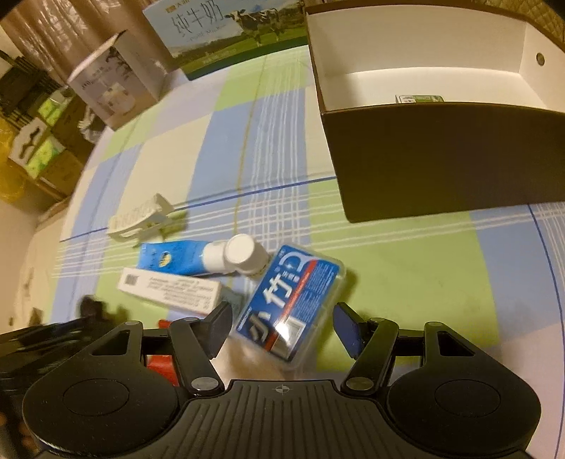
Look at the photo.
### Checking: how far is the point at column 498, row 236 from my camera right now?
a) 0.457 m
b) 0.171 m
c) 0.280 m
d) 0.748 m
b

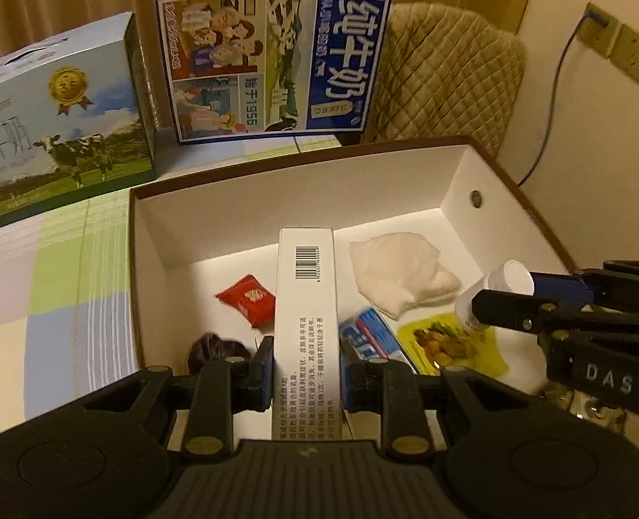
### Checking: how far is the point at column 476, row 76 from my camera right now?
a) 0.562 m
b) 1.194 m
a

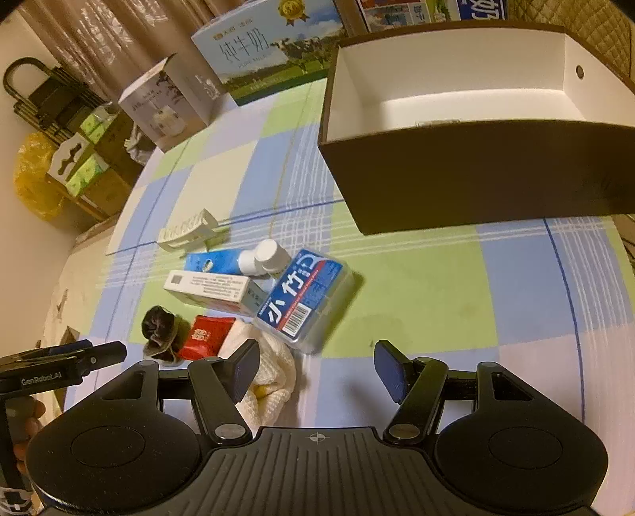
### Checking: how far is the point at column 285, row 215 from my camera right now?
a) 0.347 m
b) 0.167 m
a

